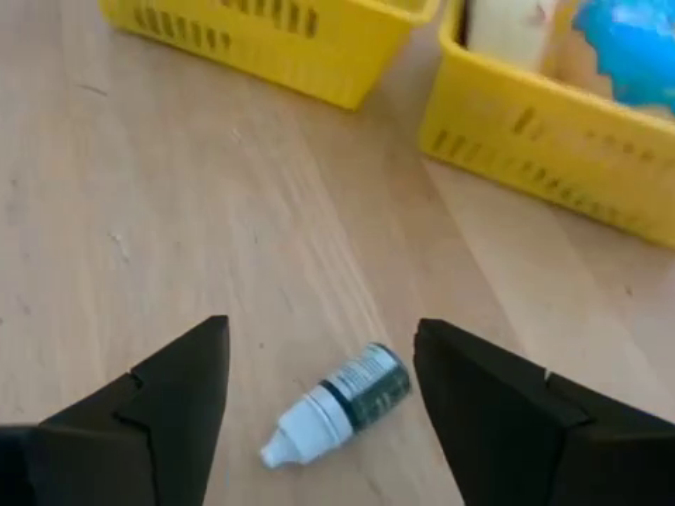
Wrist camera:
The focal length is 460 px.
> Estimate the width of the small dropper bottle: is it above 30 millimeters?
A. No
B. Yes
A.
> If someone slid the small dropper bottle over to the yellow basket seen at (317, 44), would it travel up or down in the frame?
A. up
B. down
A.
